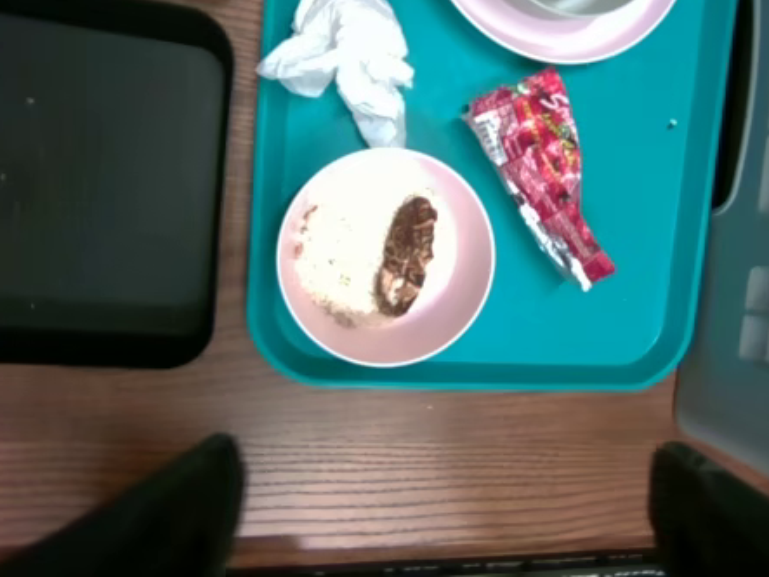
Would the gripper still be short of the small pink bowl at 391,344 after advancing 300 millimetres in the direction it points?

No

Given the gripper's current pointing direction, how far ahead of the fingertips is the tissue at 346,47, in millimeters? No need to be exact.

Still 233 millimetres.

Where does the tissue at 346,47 sit laterally compared with the fingertips, in millimeters? No need to be exact.

Roughly 52 millimetres left for the tissue at 346,47.

